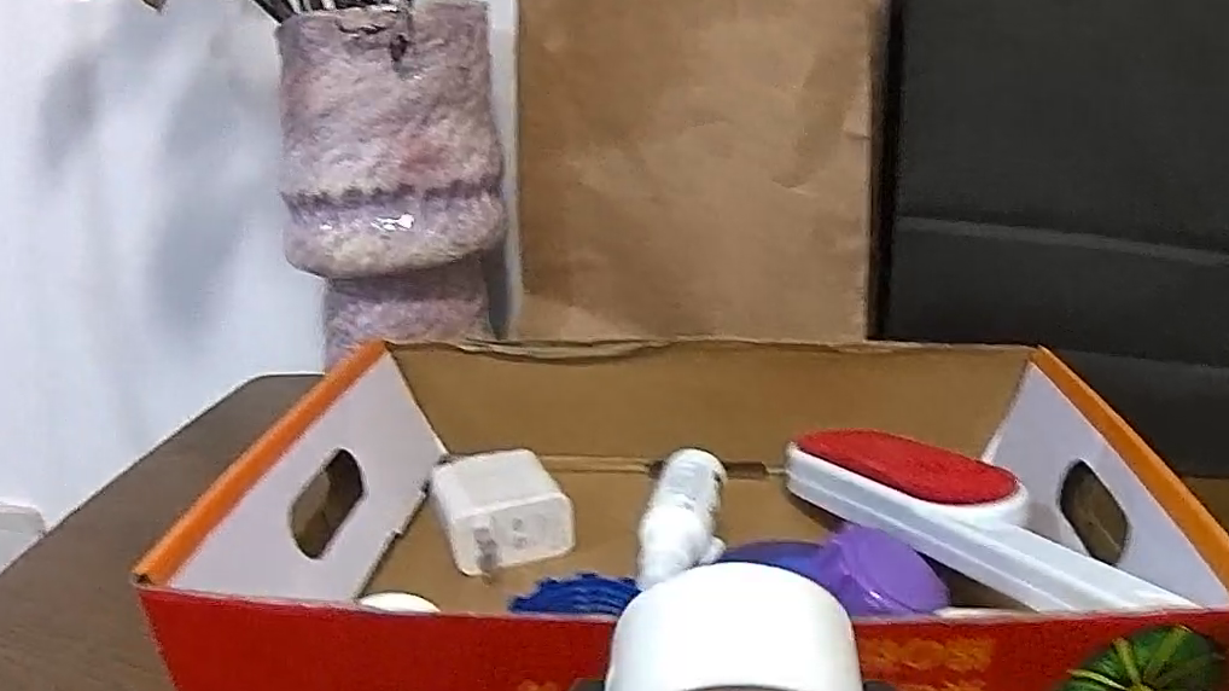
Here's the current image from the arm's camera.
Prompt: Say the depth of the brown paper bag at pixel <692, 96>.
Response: about 456 millimeters

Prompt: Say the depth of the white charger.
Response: about 354 millimeters

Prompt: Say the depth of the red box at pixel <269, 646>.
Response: about 221 millimeters

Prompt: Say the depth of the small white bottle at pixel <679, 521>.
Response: about 353 millimeters

